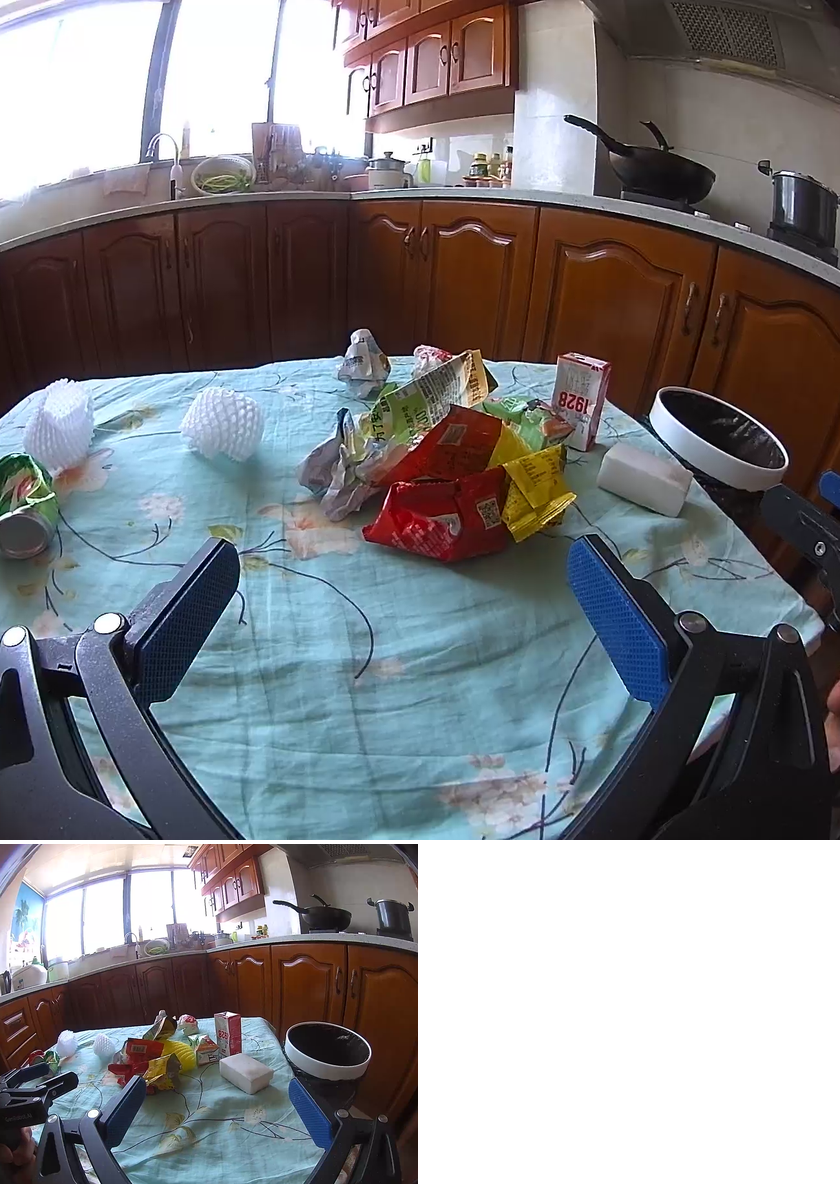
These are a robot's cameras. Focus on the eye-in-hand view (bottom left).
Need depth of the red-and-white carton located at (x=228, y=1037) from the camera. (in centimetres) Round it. 32
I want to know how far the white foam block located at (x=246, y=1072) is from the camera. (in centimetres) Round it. 23
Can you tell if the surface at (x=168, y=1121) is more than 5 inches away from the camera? Yep
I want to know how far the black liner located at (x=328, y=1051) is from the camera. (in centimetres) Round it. 36
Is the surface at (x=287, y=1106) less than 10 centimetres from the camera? Nope
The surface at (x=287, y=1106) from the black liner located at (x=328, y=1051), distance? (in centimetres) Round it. 26
